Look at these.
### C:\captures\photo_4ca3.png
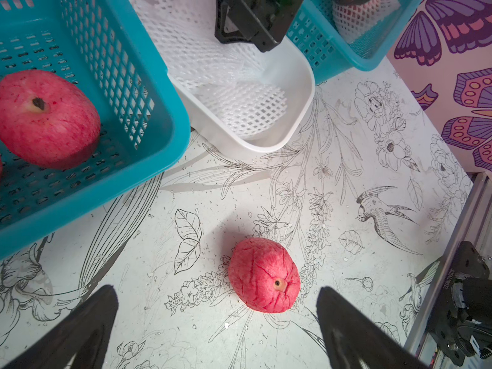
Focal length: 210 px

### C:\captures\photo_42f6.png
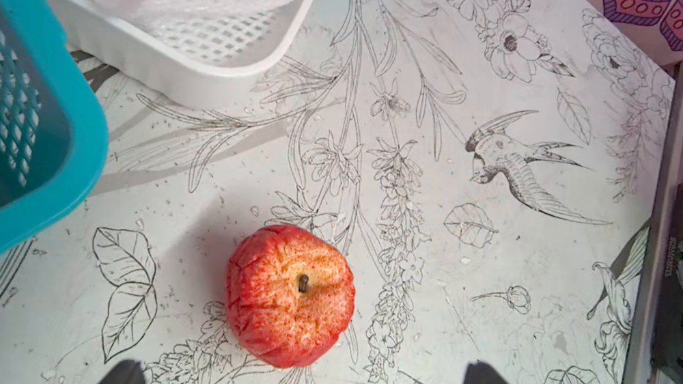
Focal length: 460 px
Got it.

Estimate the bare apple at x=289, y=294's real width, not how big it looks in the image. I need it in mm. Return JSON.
{"answer_mm": 65}
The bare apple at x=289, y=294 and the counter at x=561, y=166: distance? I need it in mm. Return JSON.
{"answer_mm": 316}
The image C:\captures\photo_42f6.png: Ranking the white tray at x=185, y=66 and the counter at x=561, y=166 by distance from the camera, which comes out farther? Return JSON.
{"answer": "counter"}
